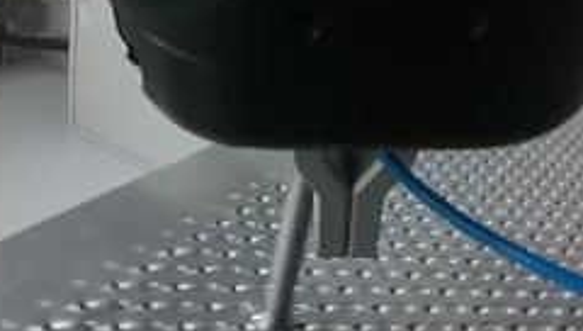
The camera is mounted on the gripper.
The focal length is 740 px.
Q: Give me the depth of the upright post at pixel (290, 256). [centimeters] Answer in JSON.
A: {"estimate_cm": 31.4}
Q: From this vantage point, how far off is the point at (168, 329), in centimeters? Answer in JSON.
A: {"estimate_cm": 32.5}
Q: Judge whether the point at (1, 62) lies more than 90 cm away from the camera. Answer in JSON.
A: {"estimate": true}
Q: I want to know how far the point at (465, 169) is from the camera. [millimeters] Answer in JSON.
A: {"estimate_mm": 528}
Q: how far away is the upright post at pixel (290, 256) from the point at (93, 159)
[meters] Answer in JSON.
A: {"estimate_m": 1.505}
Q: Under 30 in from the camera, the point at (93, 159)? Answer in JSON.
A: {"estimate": false}
